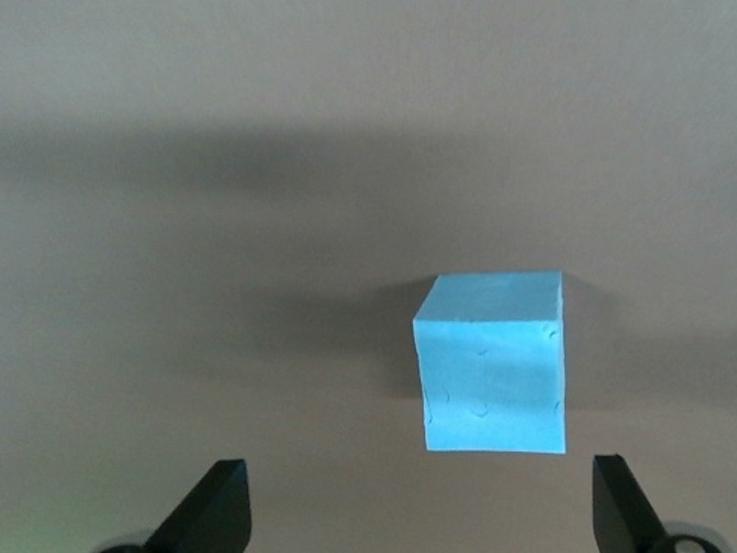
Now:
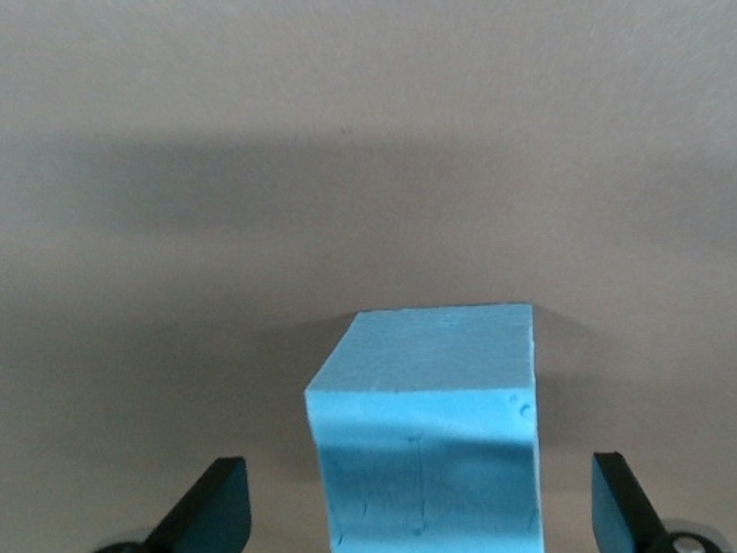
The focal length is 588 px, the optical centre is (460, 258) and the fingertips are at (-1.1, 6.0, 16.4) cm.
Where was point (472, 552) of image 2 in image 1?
[517, 430]
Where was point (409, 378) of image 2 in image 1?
[478, 314]
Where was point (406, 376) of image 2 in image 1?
[476, 313]
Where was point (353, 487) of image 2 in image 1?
[440, 383]
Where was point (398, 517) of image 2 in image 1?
[469, 404]
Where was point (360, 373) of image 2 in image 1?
[447, 311]
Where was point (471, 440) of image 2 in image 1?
[518, 355]
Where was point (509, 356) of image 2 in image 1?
[544, 303]
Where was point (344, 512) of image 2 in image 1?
[434, 400]
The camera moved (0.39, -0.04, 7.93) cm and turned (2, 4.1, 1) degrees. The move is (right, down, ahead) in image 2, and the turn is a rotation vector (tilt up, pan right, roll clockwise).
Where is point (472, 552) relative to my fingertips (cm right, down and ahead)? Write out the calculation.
Same point in image 1: (517, 430)
Lens distortion: small
Without the rotation = (517, 430) rotated by (-2, -4.1, -1) degrees = (478, 451)
Shift in y = 451 − 552 = -101 px
Pixels from centre = 451 − 258 = 193 px
Depth = (focal length × move down − pixels from centre × move ahead) / shift = (588 × (-0.04) − 193 × 7.93) / (-101) = (-23.52 − 1530.49) / (-101) = -1554.01 / (-101) = 15.4 cm
Right of the camera = (x − centre x) × depth / focal length = (472 − 460) × 15.4 / 588 = 0.3 cm
Down from the camera = (y − centre y) × depth / focal length = (552 − 258) × 15.4 / 588 = 7.7 cm
From the fingertips = (right, down, depth) − fingertips = (0.3, 7.7, 15.4) − (-1.1, 6.0, 16.4) = (1.4, 1.7, -1.0) cm
Would closing now pinch that exact spot? maybe
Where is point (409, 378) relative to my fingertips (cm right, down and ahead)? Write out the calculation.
Same point in image 1: (478, 314)
Lens distortion: small
Without the rotation = (478, 314) rotated by (-2, -4.1, -1) degrees = (437, 335)
Shift in y = 335 − 378 = -43 px
Pixels from centre = 335 − 258 = 77 px
Depth = (focal length × move down − pixels from centre × move ahead) / shift = (588 × (-0.04) − 77 × 7.93) / (-43) = (-23.52 − 610.61) / (-43) = -634.13 / (-43) = 14.7 cm
Right of the camera = (x − centre x) × depth / focal length = (409 − 460) × 14.7 / 588 = -1.3 cm
Down from the camera = (y − centre y) × depth / focal length = (378 − 258) × 14.7 / 588 = 3.0 cm
From the fingertips = (right, down, depth) − fingertips = (-1.3, 3.0, 14.7) − (-1.1, 6.0, 16.4) = (-0.2, -3.0, -1.7) cm
Would closing now pinch that exact spot? no
